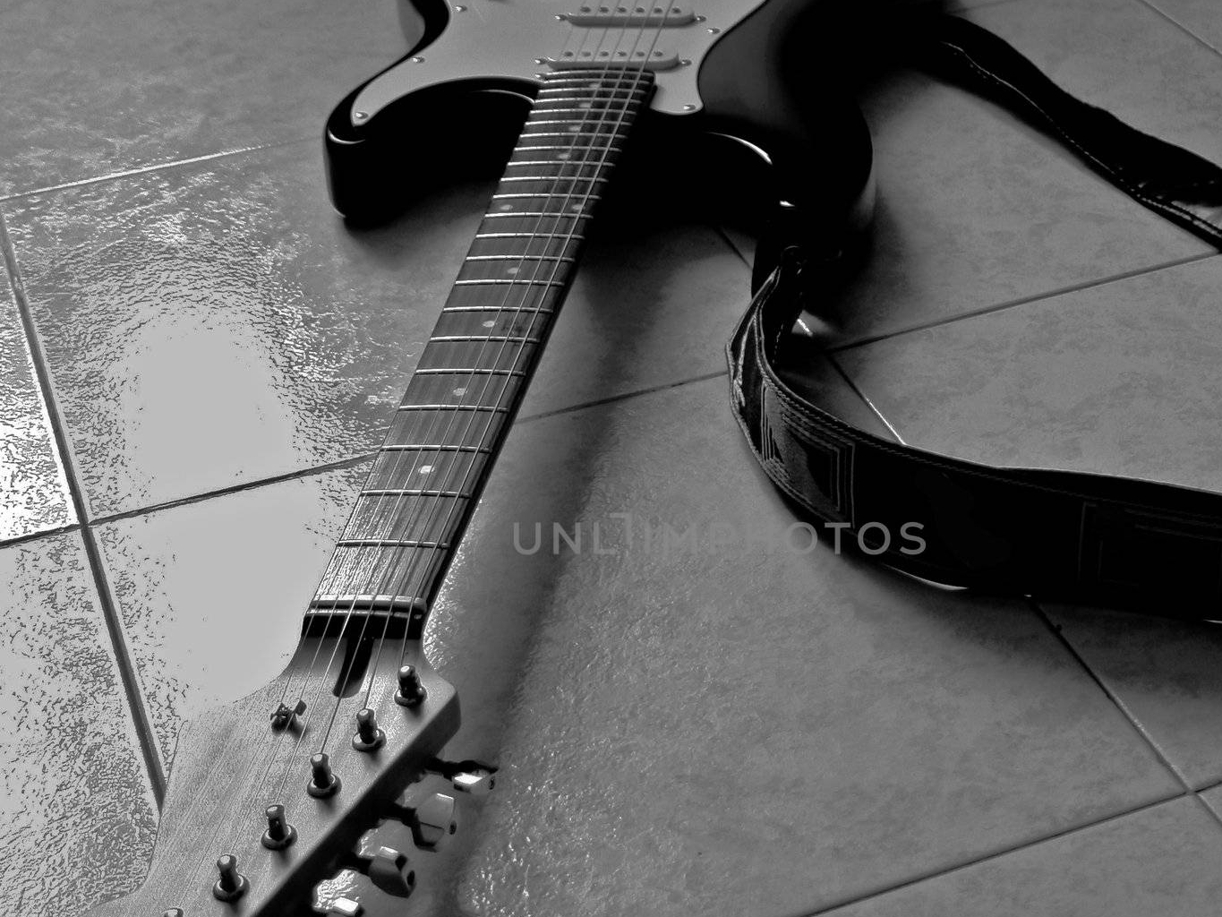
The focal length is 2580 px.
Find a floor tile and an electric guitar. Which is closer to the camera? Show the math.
Floor tile: at (645, 715), depth ≈ 96.4 cm
Electric guitar: at (565, 120), depth ≈ 120.0 cm
Compare the depths: 96.4 < 120.0
Closer to the camera: floor tile
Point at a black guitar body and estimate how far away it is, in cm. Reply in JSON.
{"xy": [747, 80], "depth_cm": 122.5}
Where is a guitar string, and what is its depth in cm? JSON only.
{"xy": [506, 340], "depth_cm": 104.2}
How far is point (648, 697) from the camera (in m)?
0.972
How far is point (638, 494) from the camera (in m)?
1.067
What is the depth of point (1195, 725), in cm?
95.0
